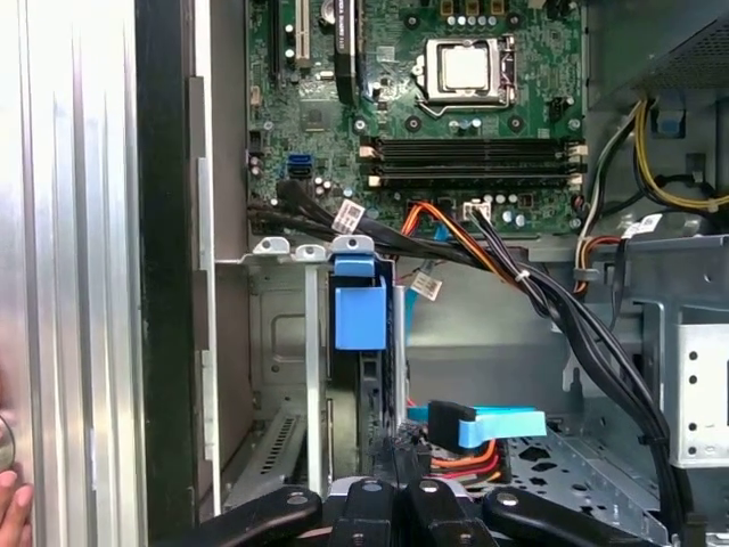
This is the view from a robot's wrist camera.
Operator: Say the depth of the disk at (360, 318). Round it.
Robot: 0.19 metres
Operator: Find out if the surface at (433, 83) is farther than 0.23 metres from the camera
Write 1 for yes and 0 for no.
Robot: 1
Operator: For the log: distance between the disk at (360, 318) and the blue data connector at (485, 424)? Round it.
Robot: 0.07 metres
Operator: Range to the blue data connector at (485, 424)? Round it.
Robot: 0.14 metres
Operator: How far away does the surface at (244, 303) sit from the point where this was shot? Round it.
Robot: 0.32 metres
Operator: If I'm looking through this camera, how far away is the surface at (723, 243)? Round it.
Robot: 0.20 metres
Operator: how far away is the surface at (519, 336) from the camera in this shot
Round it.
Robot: 0.35 metres
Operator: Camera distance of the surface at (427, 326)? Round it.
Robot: 0.35 metres
